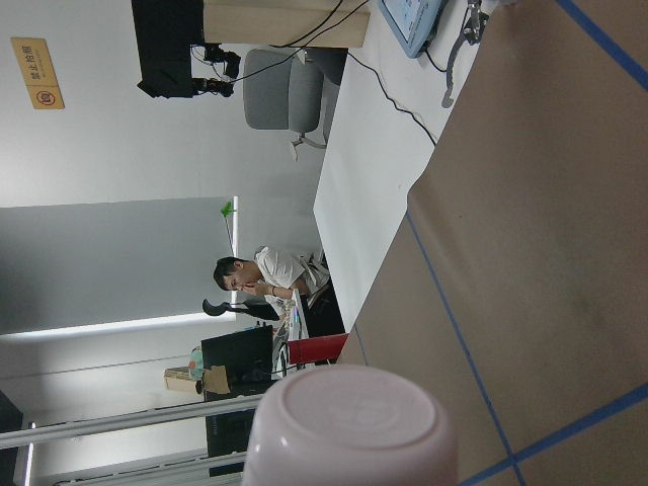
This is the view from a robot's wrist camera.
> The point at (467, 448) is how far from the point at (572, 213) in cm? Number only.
38.7
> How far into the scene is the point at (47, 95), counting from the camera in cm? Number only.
252.2
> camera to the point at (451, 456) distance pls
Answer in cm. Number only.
14.8
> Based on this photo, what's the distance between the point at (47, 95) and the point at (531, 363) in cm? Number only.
280.4
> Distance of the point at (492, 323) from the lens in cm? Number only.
58.3
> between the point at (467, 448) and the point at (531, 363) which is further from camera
point at (467, 448)
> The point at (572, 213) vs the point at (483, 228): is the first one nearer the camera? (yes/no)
Yes.
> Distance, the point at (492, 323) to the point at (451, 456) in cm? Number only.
46.8
